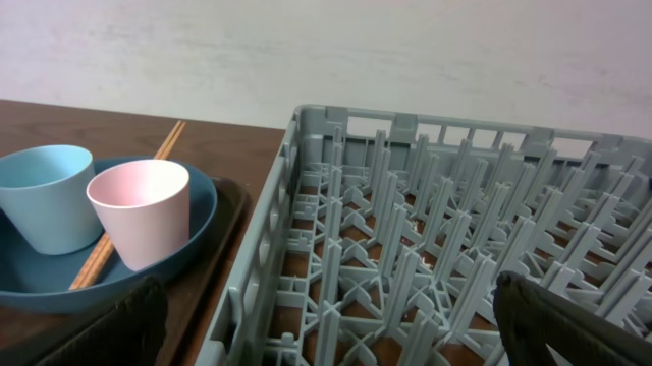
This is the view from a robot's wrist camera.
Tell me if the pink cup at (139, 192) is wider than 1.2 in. yep
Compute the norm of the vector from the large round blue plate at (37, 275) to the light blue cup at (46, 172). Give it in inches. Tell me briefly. Estimated: 3.6 in.
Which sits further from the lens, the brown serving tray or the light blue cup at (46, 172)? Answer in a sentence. The light blue cup is further.
